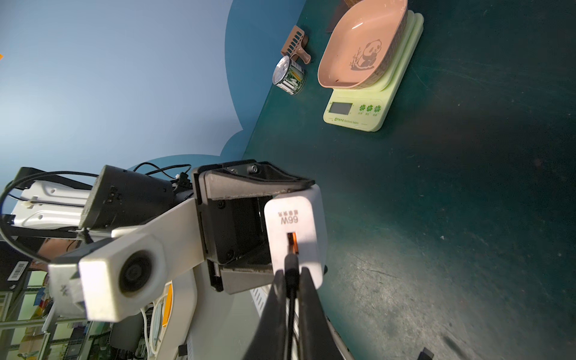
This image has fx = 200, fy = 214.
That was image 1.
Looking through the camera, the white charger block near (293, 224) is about 11.3 cm away.
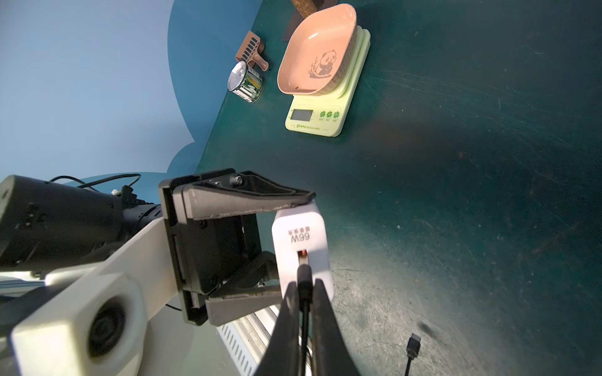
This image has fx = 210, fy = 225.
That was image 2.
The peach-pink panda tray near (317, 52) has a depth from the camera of 39.6 cm.
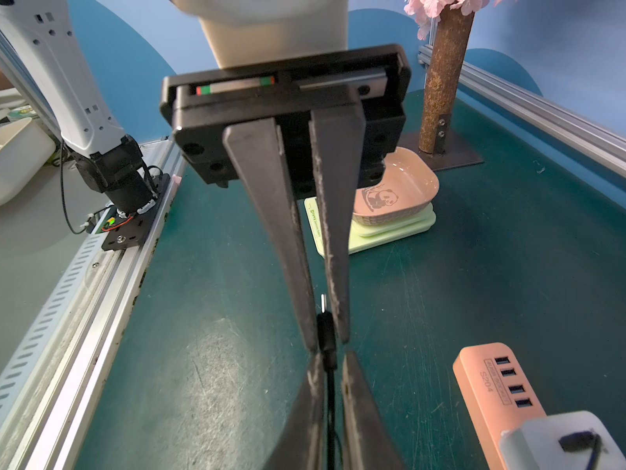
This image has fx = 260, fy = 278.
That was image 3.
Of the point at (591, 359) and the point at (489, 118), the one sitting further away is the point at (489, 118).
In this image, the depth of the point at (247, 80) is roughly 10.2 cm.
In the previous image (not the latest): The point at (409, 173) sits 27.6 cm from the camera.
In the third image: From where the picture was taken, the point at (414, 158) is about 40.7 cm away.
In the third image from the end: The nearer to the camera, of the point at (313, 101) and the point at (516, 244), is the point at (516, 244).
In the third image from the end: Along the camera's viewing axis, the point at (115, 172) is 18.9 cm out.
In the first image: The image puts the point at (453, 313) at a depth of 20.5 cm.
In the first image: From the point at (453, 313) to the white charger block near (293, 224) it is 21.7 cm.
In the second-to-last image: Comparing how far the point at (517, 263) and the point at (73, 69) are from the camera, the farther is the point at (73, 69).
